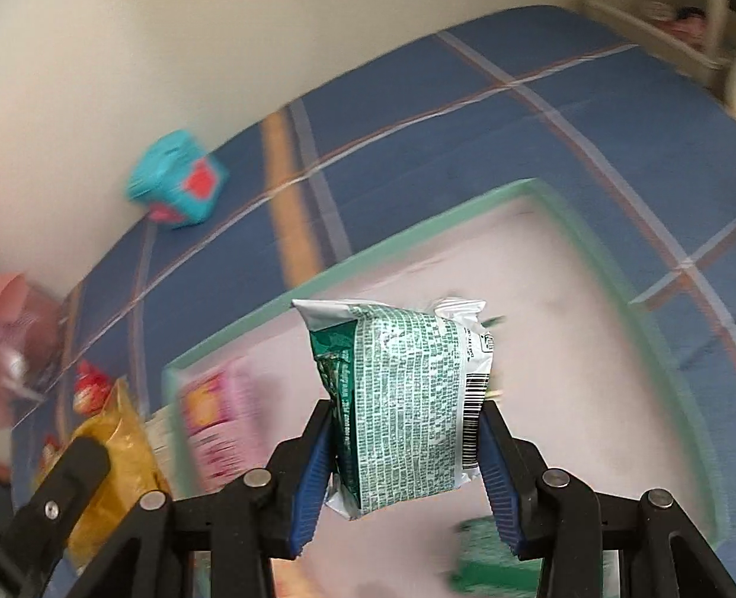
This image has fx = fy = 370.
**Question:** What's the camera's distance to pixel [557, 509]?
[a] 23.1 cm
[b] 11.8 cm
[c] 6.0 cm
[d] 3.0 cm
**Answer:** c

**Question:** What's the camera's distance to pixel [380, 585]?
[a] 69.2 cm
[b] 146.3 cm
[c] 32.7 cm
[d] 15.5 cm
**Answer:** d

**Question:** What's the camera's distance to the green-printed packet at [405, 399]?
[a] 15.6 cm
[b] 38.9 cm
[c] 24.7 cm
[d] 9.9 cm
**Answer:** d

**Question:** What's the camera's distance to the tray at [336, 275]?
[a] 12.8 cm
[b] 22.2 cm
[c] 7.4 cm
[d] 38.5 cm
**Answer:** b

